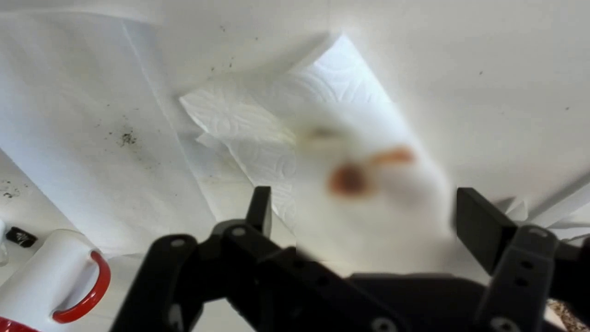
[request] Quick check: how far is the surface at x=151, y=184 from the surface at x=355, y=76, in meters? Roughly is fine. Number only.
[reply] 0.21
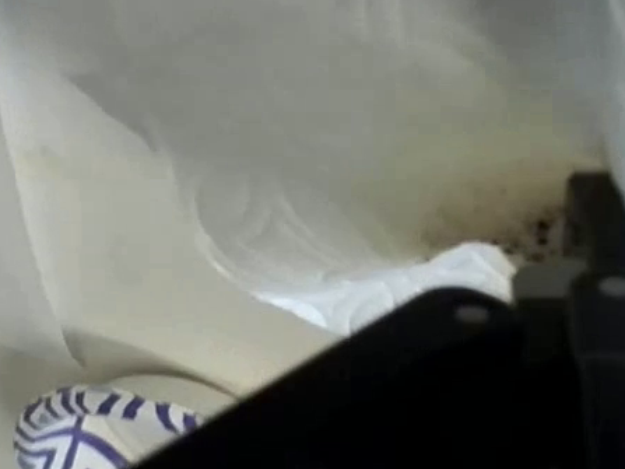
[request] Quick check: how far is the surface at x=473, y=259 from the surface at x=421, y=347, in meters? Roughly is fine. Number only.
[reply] 0.09
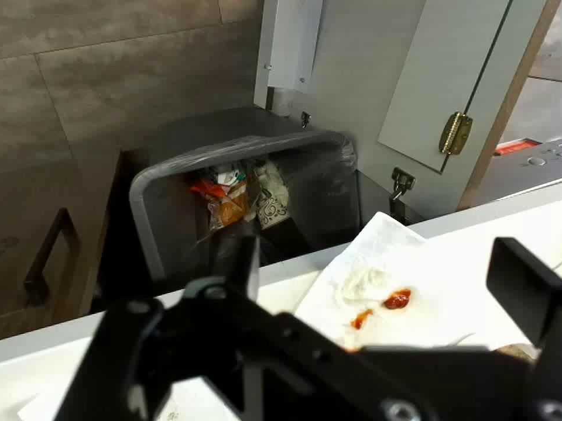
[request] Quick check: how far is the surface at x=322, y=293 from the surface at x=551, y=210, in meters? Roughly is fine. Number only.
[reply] 0.30
